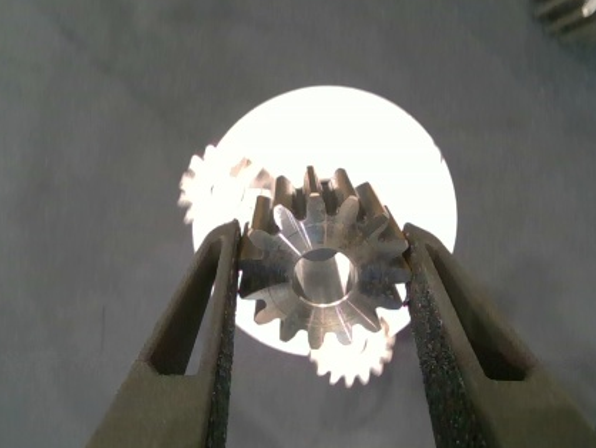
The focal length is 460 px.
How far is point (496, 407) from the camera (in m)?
0.072
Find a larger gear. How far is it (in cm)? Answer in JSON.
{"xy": [342, 287], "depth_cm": 11.3}
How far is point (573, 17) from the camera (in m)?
0.225
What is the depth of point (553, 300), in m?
0.266
